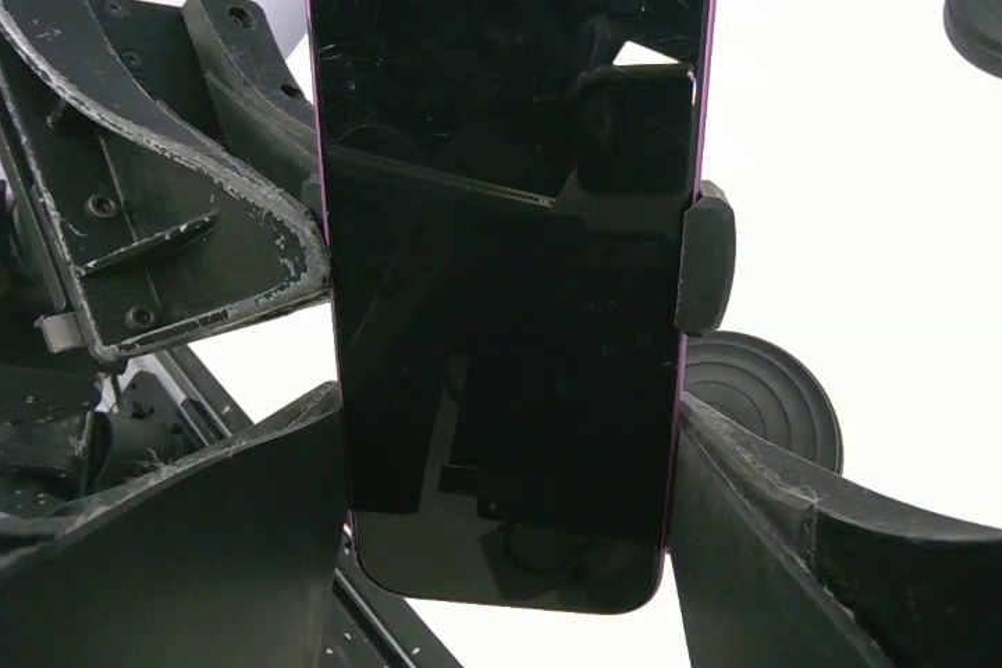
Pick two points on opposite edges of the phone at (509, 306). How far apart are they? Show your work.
Real size ~ 6.3 cm
Edge pixels: (333, 306), (674, 306)
Size in the image = 674 - 333 = 341 px
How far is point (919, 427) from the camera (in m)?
0.258
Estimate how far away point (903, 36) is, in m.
0.325
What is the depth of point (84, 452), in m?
0.367
